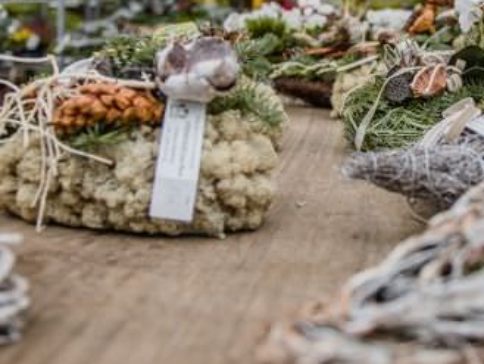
<question>From end to end, how long is the white price tag at (178, 161), in feet?</question>
<answer>Approximately 0.4 feet</answer>
<question>Using depth, how far is the white price tag at (178, 161) from the pine cone at (106, 108), in feet?</question>
<answer>Approximately 0.3 feet</answer>
<question>How long is the pine cone at (106, 108) please, in feet?</question>
<answer>Approximately 0.3 feet</answer>
